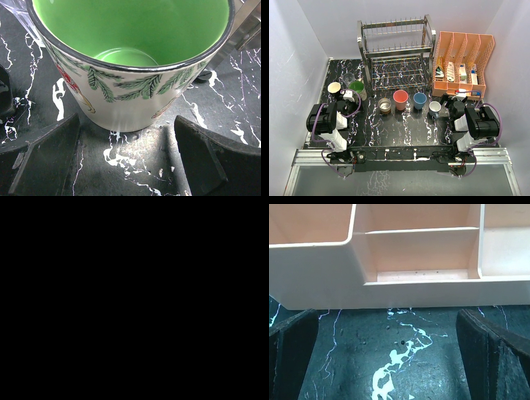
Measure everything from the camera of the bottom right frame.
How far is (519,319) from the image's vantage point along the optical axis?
0.193 metres

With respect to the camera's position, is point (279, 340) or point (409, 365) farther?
point (409, 365)

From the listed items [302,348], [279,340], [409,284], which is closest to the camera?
[279,340]

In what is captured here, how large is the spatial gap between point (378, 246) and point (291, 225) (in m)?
0.083

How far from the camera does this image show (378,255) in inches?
7.38

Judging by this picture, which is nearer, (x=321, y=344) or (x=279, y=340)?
(x=279, y=340)

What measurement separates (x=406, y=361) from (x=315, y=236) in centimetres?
13.3

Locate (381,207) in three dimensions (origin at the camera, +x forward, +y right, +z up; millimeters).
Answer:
(180, -14, 72)

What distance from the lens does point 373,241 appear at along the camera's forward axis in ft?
0.560

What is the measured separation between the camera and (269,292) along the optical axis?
18.2 centimetres

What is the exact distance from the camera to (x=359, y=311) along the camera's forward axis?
0.208m

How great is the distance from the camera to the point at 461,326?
0.138 meters

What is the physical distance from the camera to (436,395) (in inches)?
6.91

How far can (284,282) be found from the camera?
0.168 metres

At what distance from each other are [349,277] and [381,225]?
6.2 cm

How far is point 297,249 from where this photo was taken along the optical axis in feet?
0.438

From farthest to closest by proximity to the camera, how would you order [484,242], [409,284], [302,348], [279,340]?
[484,242] > [409,284] > [302,348] > [279,340]

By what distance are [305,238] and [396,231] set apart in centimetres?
9.9

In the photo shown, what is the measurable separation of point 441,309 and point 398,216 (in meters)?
0.084

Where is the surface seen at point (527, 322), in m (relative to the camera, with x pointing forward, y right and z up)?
(0.191, 0.101, -0.016)

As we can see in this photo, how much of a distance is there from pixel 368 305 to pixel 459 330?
84 millimetres

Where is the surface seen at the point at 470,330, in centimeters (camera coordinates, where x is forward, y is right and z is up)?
(12.3, 3.6, -1.4)
